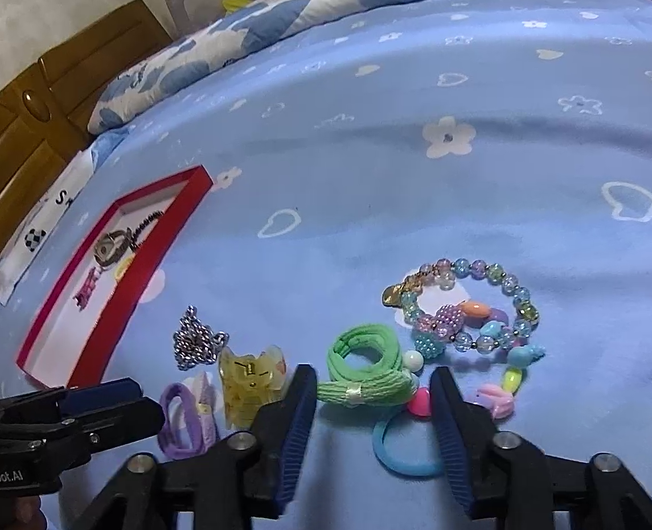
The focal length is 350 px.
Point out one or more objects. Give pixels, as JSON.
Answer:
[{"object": "wooden headboard", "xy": [21, 132]}, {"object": "blue hair tie", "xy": [403, 451]}, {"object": "green hair tie", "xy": [363, 367]}]

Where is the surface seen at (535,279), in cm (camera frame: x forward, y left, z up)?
(14.6, -9.9, -0.6)

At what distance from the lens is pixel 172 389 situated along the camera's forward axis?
0.552 ft

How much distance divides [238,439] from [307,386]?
3.6 cm

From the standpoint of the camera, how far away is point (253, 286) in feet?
0.77

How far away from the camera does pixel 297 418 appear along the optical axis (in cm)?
9.4

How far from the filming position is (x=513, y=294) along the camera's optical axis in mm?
146

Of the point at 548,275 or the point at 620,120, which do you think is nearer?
the point at 548,275

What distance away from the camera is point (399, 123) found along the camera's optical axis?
0.989 ft

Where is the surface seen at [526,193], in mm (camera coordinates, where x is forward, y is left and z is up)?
(187, -122, 46)

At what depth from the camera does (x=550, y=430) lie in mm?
100

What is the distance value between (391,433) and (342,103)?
1.195 ft

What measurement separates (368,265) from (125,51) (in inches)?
73.33

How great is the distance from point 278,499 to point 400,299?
0.413 ft

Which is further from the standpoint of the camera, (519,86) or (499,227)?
(519,86)

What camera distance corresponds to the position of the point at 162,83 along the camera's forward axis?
3.421ft

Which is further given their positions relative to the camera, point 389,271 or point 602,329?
point 389,271

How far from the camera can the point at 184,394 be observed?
16.3 centimetres
